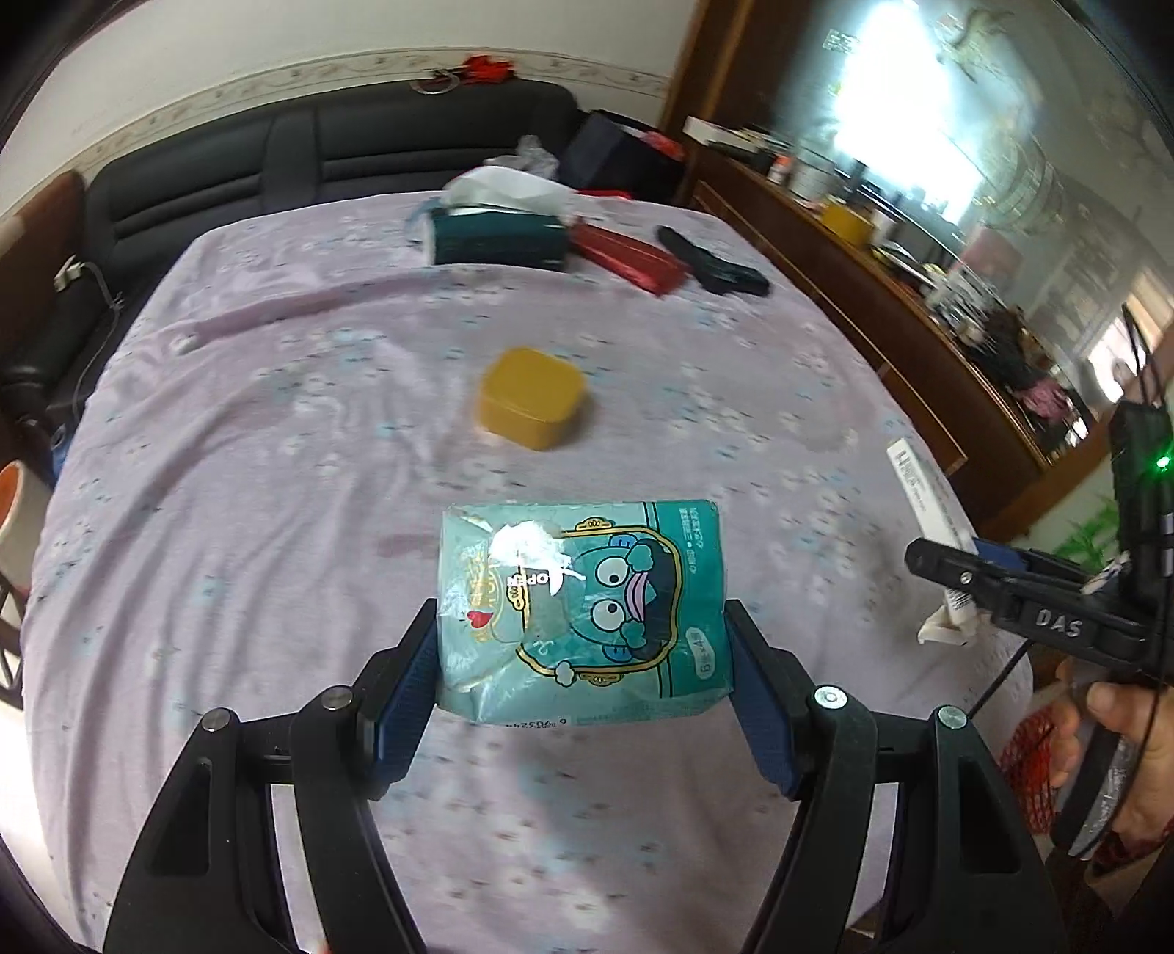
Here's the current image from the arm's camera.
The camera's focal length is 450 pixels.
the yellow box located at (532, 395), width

It's about 68 mm across.

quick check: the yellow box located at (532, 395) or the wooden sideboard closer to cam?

The closer one is the yellow box.

